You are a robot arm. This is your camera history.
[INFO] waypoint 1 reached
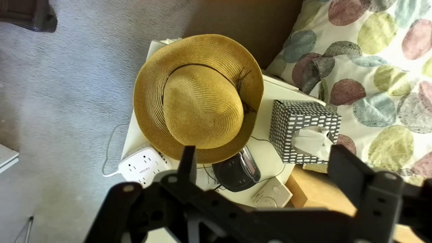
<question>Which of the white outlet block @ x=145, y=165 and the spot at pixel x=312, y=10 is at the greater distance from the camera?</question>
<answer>spot at pixel x=312, y=10</answer>
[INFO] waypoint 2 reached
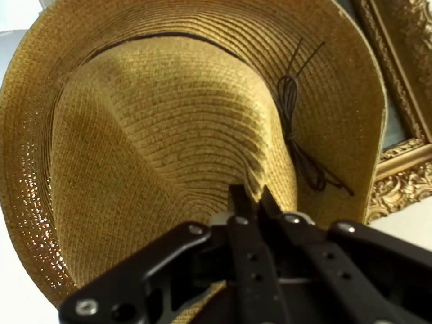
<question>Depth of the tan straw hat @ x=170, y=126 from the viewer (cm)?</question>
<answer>16.1</answer>
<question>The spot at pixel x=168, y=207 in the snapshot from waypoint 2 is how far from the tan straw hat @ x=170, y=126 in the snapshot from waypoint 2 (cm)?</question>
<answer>4.2</answer>
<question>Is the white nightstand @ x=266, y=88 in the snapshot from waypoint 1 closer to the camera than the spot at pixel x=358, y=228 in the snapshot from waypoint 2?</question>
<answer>no</answer>
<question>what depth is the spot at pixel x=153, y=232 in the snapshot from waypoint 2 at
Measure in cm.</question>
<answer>17.5</answer>
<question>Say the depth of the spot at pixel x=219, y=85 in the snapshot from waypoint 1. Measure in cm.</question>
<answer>49.6</answer>
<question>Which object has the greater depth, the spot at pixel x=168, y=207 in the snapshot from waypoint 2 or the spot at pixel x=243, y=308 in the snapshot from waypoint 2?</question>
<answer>spot at pixel x=168, y=207 in the snapshot from waypoint 2</answer>
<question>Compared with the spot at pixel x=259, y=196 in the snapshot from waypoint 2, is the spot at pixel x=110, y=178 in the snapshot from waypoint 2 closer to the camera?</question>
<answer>no</answer>
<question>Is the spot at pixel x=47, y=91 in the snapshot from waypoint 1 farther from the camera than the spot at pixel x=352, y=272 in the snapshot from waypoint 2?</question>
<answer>yes</answer>
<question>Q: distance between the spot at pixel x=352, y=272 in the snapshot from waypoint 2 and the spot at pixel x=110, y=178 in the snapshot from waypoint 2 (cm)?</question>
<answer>13.1</answer>
